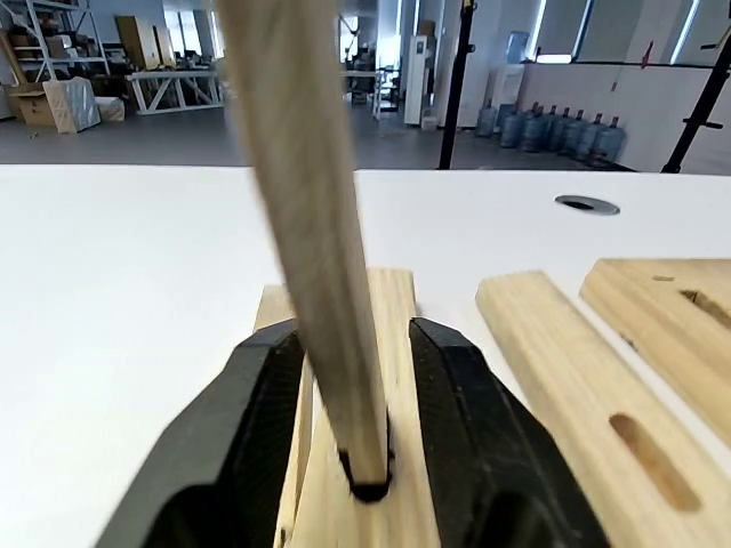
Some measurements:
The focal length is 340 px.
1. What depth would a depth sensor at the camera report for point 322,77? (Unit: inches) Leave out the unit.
2.2
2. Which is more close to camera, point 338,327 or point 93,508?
point 338,327
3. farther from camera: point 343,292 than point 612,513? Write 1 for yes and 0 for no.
0
